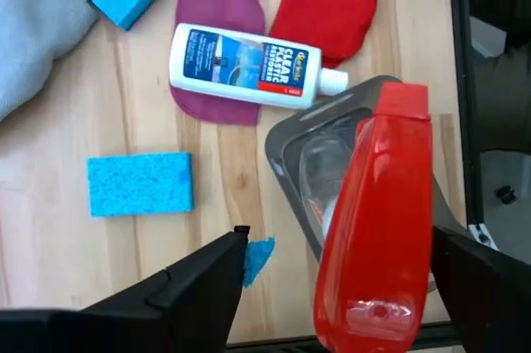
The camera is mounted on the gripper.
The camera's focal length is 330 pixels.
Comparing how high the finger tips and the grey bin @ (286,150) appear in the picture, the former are lower.
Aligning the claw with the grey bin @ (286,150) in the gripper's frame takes 1.4 inches to the left and 1.3 inches down.
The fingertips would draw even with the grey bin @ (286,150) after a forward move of 9.8 inches.
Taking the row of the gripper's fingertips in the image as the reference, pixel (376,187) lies above it.
